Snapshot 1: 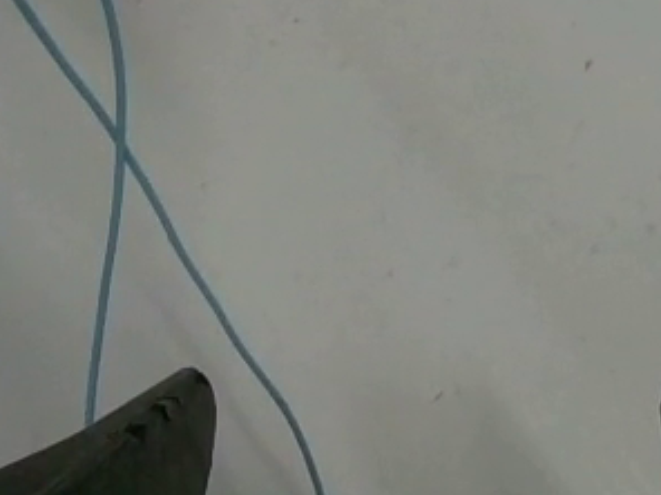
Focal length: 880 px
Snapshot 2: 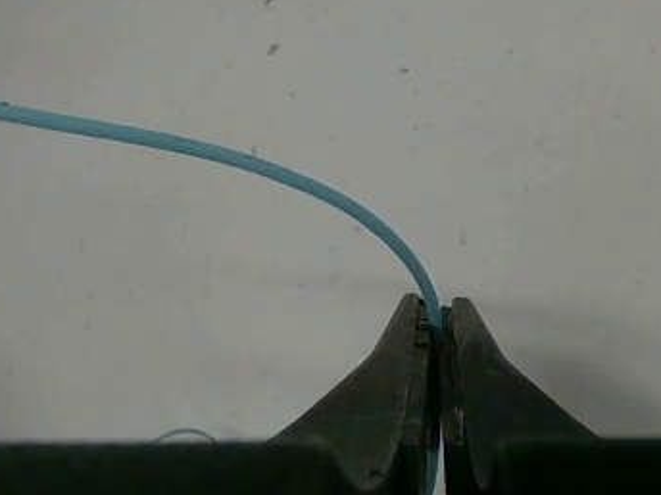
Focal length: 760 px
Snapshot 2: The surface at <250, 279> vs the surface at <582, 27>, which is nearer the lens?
surface at <582, 27>
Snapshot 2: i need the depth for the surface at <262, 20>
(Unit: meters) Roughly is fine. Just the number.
0.34
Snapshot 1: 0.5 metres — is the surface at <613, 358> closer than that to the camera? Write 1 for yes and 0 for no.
1
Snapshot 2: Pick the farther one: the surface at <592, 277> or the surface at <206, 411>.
surface at <206, 411>
